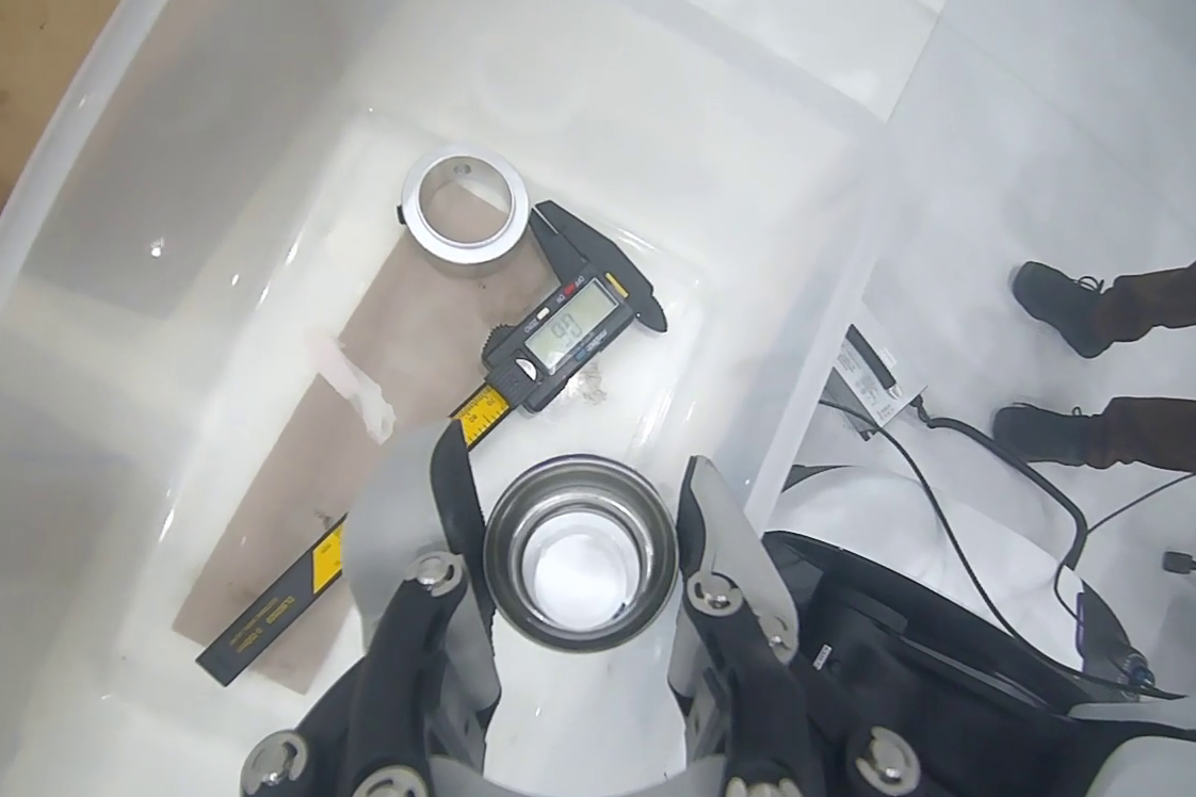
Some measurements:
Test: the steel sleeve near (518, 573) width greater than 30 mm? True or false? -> True
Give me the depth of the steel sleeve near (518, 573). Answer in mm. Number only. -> 113
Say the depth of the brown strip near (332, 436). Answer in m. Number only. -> 0.207
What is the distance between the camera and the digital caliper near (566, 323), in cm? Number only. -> 20.5
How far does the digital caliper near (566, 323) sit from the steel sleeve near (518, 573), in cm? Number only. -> 12.3
